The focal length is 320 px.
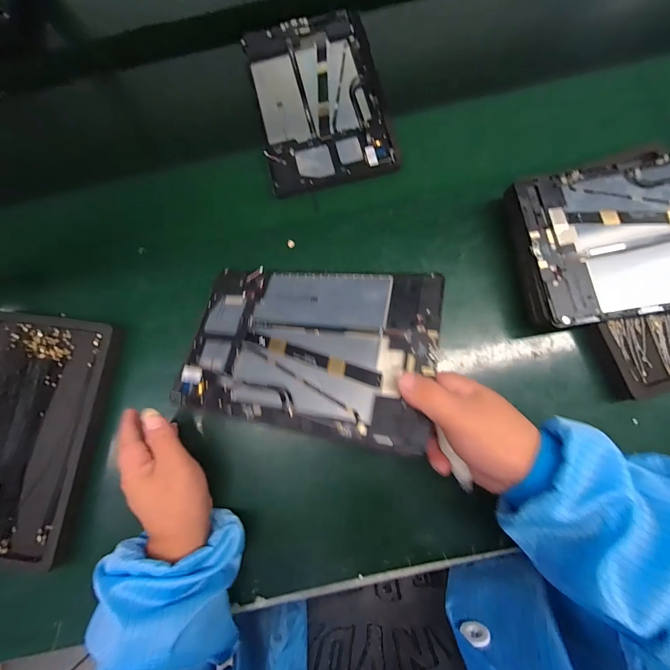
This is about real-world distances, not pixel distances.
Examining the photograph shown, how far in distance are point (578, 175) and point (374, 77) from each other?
0.895 feet

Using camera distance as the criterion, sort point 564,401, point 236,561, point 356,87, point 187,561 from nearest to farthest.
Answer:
point 187,561 < point 236,561 < point 564,401 < point 356,87

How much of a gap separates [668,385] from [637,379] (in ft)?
0.10

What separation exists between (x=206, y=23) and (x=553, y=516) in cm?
65.5

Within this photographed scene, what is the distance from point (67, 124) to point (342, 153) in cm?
48.3

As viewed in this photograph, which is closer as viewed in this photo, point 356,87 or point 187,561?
point 187,561

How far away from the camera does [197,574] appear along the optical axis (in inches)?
10.20

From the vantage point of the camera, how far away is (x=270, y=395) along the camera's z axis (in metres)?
0.28

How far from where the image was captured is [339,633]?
0.28 metres

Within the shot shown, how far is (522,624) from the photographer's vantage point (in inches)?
9.06

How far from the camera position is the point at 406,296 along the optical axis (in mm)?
281

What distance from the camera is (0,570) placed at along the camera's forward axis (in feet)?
1.00

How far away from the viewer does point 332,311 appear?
30.2 cm

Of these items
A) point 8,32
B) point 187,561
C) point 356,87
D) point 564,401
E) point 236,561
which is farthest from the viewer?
point 8,32

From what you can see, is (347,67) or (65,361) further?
(347,67)

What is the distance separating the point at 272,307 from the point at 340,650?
29.9 centimetres

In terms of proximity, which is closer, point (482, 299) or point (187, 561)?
point (187, 561)

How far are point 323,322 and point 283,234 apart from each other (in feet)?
0.49

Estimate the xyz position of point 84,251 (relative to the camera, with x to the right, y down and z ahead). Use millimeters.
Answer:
(-425, -142, 542)

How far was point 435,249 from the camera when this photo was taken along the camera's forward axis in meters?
0.37

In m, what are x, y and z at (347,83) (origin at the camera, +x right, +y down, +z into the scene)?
(0.015, -0.322, 0.408)

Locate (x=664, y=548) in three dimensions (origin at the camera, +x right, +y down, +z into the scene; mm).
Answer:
(186, 120, 180)

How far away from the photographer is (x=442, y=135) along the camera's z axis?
403mm
